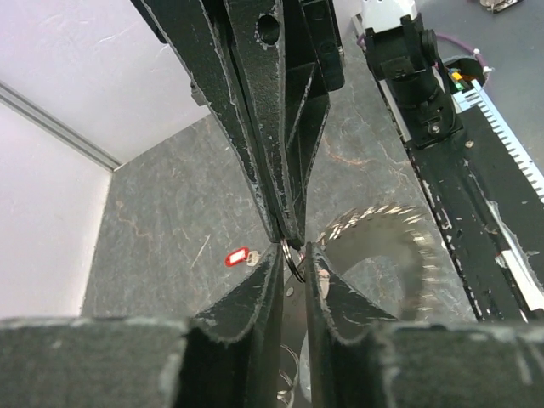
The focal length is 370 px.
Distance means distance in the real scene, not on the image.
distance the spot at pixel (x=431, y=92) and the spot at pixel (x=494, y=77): Close to 92 millimetres.
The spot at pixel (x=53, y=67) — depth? Roughly 820 millimetres.
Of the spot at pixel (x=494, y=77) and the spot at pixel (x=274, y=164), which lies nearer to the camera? Going with the spot at pixel (x=274, y=164).
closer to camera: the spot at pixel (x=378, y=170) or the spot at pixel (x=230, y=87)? Going with the spot at pixel (x=230, y=87).
